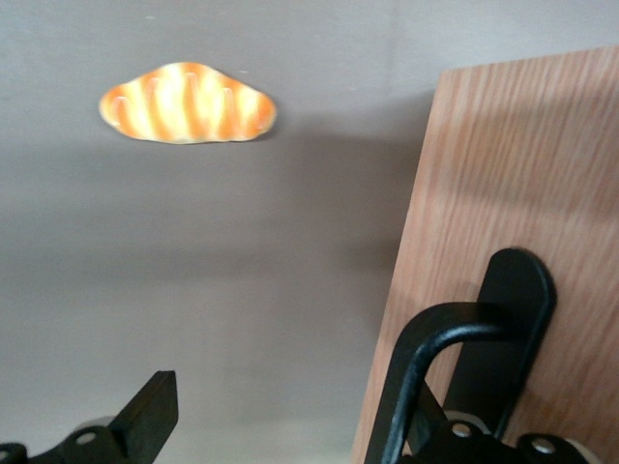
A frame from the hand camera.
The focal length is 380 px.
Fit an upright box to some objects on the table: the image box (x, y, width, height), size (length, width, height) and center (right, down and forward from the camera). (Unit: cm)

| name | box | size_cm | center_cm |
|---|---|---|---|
| toy bread loaf | [100, 62, 177, 82] | [13.6, 5.9, 3.7] | [-9.7, -10.5, 30.9] |

